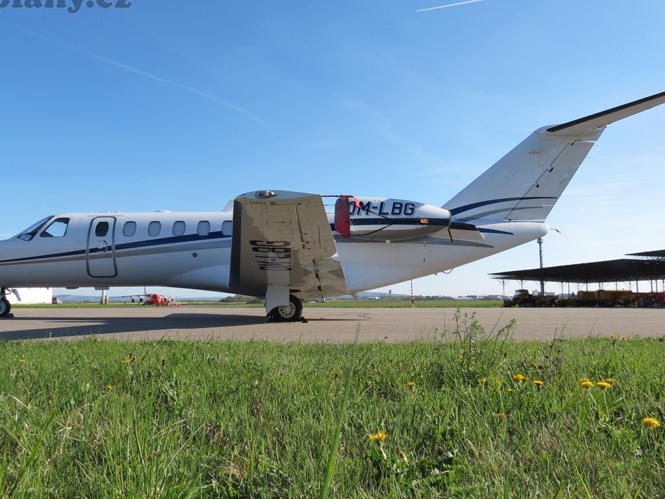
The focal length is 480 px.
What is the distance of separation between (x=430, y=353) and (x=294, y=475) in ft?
9.31

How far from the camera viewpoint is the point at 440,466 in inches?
74.6

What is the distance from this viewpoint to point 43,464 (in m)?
1.72

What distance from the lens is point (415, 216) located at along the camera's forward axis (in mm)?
12523

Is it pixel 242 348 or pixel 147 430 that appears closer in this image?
pixel 147 430

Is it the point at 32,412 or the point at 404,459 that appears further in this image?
the point at 32,412

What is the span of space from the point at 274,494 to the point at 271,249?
9376 millimetres

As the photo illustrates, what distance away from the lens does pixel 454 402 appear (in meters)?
2.68

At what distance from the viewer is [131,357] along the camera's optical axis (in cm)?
396

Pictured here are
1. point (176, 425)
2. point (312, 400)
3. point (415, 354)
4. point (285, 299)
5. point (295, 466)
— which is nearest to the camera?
point (295, 466)

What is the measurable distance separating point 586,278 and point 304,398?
232 feet

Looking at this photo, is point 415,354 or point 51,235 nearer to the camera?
point 415,354

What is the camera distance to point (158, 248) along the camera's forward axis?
13503mm

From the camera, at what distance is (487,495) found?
1.58m

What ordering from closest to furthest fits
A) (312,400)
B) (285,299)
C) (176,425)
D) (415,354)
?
(176,425)
(312,400)
(415,354)
(285,299)

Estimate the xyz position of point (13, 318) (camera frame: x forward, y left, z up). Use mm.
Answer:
(14241, 9824, -2126)

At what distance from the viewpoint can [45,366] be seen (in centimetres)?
367

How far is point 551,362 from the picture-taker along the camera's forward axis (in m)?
3.65

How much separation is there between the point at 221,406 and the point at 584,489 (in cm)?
173

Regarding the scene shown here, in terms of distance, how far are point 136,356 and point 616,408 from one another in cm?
362

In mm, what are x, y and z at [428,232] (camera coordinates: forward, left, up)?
(12766, -2480, 439)

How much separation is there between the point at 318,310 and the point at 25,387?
70.0 feet

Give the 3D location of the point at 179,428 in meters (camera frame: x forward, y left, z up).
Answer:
(2.22, 0.72, -0.84)
